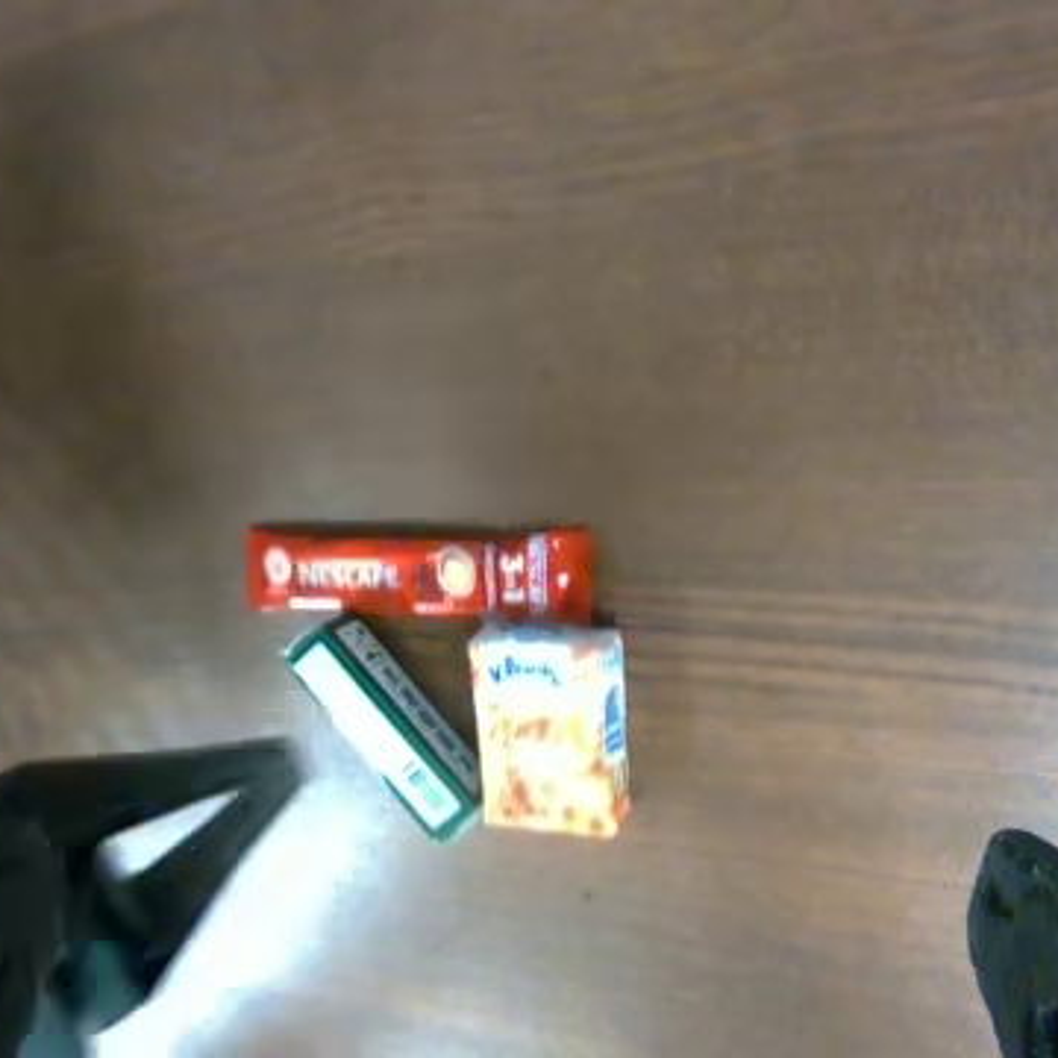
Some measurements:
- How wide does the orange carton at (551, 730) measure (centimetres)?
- The orange carton at (551, 730): about 5 cm.
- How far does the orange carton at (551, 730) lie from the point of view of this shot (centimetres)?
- Estimated at 34 cm.
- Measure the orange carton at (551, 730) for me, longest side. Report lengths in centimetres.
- It comes to about 8 cm.
